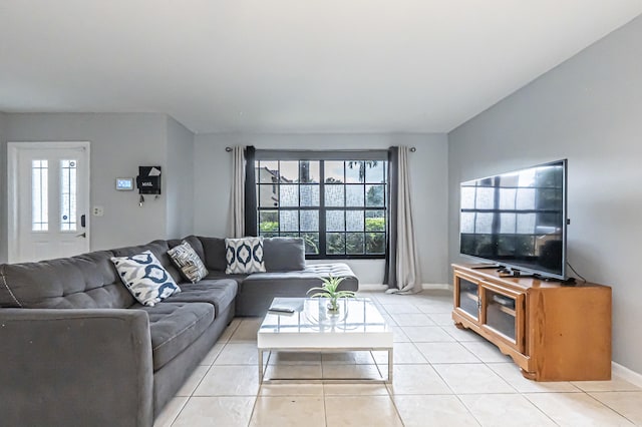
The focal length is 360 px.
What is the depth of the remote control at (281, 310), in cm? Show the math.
Edge pixels: (268, 308), (294, 311)
Real size across the view: about 20.4 cm
Size in pixels = sqrt((294 - 268)^2 + (311 - 308)^2) = 26 px
Distance = focal length * real size / size in pixels = 360 * 20.4 / 26 = 282.5 cm
